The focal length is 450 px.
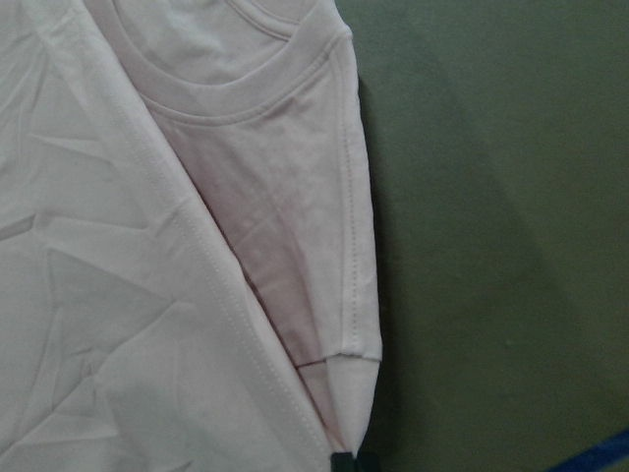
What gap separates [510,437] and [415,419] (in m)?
0.041

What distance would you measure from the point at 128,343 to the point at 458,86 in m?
0.204

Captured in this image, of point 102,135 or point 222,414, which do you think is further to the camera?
point 102,135

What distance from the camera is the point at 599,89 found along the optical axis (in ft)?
0.629

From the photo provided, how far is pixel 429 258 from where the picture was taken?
0.206m

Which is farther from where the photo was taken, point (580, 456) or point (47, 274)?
point (47, 274)

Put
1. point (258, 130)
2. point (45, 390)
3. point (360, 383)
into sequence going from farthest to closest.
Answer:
point (45, 390) > point (258, 130) > point (360, 383)

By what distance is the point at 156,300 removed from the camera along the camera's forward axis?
0.230 m

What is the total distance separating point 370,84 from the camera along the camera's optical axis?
0.213m

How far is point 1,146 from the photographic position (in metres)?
0.261

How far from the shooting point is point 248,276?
225 mm

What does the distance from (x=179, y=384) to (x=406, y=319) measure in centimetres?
11.2

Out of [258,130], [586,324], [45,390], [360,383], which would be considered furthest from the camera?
[45,390]

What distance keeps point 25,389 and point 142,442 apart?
8.0cm

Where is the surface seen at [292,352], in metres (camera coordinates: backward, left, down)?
(-0.210, 0.011, 0.055)

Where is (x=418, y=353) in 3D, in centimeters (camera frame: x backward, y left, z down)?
(-20.7, -4.7, 5.4)

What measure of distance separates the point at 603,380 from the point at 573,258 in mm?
52

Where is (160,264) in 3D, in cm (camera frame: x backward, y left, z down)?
(-22.9, 7.8, 1.5)

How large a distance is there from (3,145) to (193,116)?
0.121m

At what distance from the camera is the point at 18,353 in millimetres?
252

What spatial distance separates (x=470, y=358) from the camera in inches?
7.94

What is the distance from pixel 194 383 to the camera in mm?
215

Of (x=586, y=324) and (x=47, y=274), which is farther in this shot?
(x=47, y=274)
